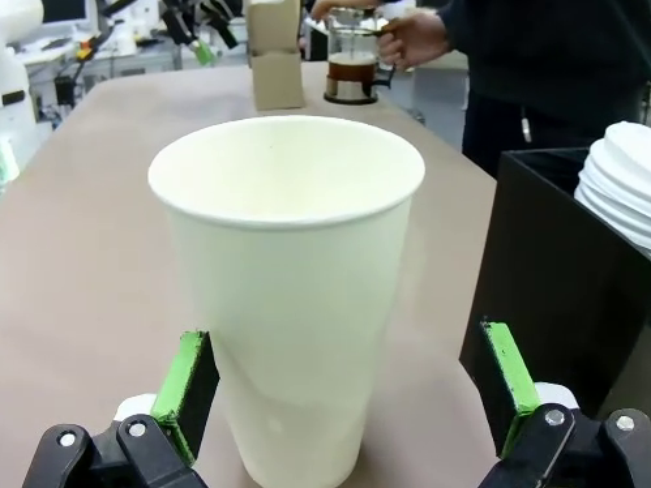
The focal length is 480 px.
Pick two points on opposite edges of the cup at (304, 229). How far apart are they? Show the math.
Actual size ≈ 12.7 cm
Opposite edges: (267, 117), (366, 411)
Size in pixels = √((366 − 267)² + (411 − 117)²) = 310 px
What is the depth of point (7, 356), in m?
0.276
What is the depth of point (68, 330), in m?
0.306
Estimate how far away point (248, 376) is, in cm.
15.3
